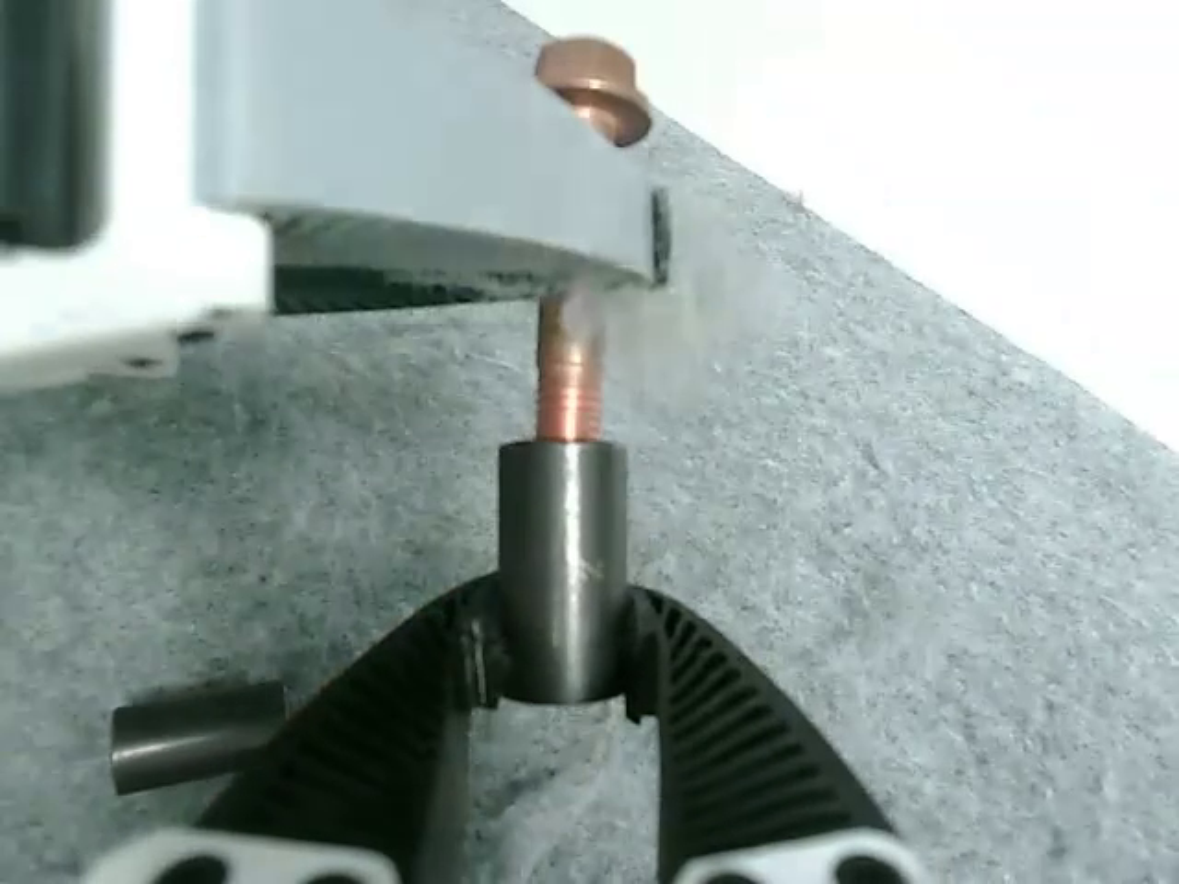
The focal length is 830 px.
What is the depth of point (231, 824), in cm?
7.2
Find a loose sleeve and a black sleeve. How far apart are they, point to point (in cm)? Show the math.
Loose sleeve: at (194, 735), depth: about 17.1 cm
Black sleeve: at (562, 525), depth: about 11.2 cm
Offset in the image plane: about 9.3 cm
Depth offset = 17.1 - 11.2 = 5.9 cm
Total distance = sqrt(offset in the image plane^2 + depth offset^2) = sqrt(9.3^2 + 5.9^2) = 11.0 cm
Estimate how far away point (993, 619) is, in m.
0.285
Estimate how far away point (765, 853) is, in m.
0.075
